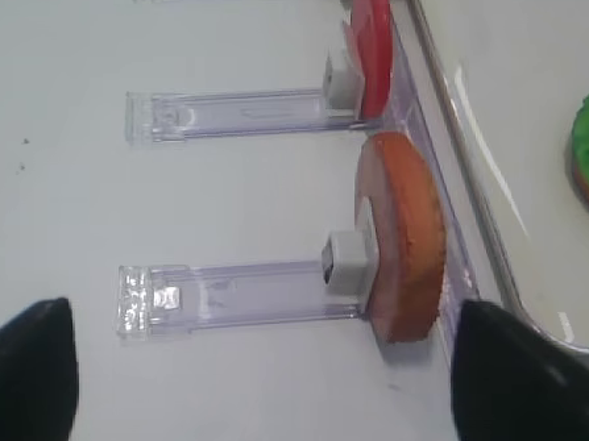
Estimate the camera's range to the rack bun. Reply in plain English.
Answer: In camera coordinates, the rack bun has a depth of 0.261 m.
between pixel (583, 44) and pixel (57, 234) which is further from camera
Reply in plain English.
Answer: Of the two, pixel (583, 44) and pixel (57, 234), the farther is pixel (583, 44).
